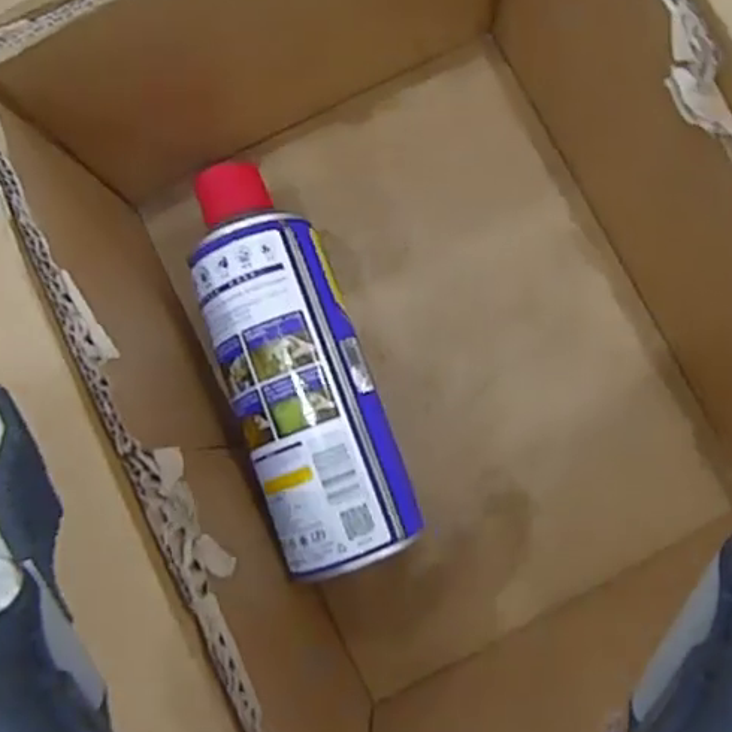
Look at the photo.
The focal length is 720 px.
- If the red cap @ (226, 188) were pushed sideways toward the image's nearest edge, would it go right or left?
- left
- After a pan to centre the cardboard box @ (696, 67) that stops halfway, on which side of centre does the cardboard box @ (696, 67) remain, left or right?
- right
